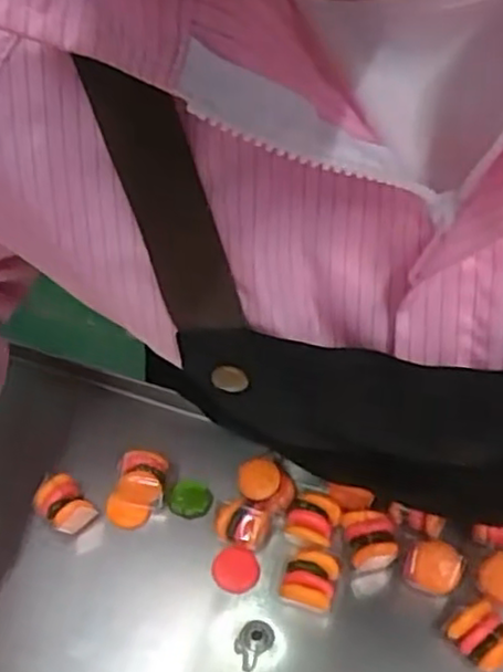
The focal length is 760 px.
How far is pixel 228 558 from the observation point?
18.36 inches

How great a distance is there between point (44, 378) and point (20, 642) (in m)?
0.213

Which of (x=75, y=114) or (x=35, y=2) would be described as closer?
(x=35, y=2)

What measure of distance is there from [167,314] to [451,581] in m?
0.247

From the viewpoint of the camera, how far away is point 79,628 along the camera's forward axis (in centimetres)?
46.5

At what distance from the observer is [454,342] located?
275 millimetres

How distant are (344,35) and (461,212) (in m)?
0.065

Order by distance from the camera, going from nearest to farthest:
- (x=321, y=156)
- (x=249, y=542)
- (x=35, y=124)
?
(x=321, y=156) → (x=35, y=124) → (x=249, y=542)

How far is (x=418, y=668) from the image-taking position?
17.35 inches

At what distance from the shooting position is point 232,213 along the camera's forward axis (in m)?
0.272

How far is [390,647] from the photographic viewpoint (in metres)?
0.449

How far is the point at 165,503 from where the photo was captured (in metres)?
0.488

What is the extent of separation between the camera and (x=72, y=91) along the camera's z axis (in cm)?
26.2

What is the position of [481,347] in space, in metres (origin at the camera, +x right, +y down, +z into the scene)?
(0.079, 0.005, 0.272)

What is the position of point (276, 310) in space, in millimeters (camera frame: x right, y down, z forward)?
(9, -9, 287)

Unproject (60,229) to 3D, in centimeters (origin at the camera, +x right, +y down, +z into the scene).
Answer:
(-7.0, -3.9, 27.9)

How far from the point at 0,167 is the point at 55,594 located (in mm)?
304

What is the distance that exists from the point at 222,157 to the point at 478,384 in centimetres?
11.4

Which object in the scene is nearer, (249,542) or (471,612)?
(471,612)

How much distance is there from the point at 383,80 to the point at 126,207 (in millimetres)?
98

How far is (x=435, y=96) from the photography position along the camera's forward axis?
258mm

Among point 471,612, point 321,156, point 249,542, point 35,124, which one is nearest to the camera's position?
point 321,156

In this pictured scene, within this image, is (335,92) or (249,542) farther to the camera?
(249,542)
